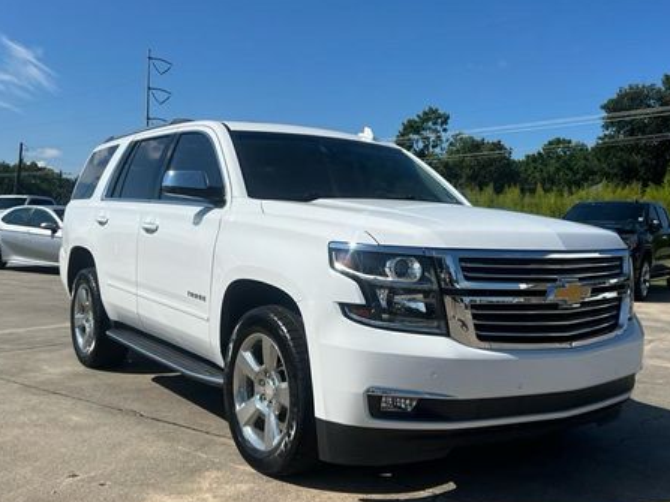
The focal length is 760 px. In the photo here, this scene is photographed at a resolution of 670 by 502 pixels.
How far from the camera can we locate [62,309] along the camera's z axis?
435 inches

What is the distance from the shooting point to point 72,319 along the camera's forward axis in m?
7.06

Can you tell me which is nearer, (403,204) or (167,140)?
(403,204)

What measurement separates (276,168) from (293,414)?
1829 mm

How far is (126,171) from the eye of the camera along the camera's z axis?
252 inches

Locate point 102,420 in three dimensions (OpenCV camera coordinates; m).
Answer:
(-1.55, 1.13, 5.10)

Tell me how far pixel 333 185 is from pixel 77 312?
3112 millimetres

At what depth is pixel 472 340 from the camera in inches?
138

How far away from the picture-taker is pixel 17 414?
5.20 m

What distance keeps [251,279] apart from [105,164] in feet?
11.0

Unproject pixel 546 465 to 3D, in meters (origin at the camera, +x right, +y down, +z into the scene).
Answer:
(1.23, 1.25, 4.38)

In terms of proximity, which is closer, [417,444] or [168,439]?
[417,444]

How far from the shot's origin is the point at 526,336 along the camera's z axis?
12.0 ft

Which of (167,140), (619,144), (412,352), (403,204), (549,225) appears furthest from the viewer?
(619,144)

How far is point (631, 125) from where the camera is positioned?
7248 centimetres

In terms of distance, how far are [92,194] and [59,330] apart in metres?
2.64

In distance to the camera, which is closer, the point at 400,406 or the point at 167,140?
the point at 400,406

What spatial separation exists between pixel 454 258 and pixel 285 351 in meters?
0.96

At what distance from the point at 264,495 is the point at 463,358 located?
1.24 meters

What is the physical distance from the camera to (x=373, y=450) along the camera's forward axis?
3.51m

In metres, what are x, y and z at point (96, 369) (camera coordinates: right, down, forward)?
(-2.08, 1.04, 6.70)

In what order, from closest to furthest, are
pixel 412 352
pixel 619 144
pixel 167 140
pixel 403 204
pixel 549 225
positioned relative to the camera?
pixel 412 352 → pixel 549 225 → pixel 403 204 → pixel 167 140 → pixel 619 144

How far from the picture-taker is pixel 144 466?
13.8 feet
